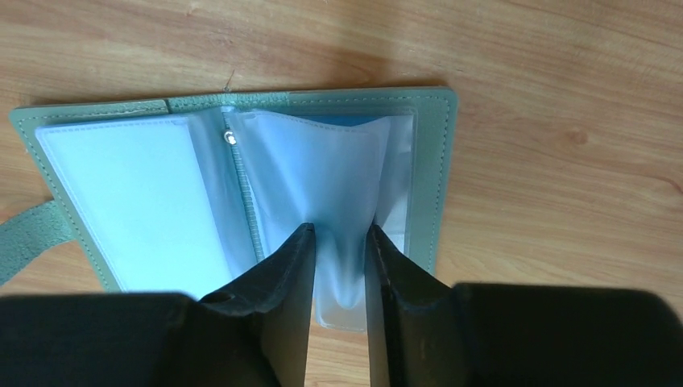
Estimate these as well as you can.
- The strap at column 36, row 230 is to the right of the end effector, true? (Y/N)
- N
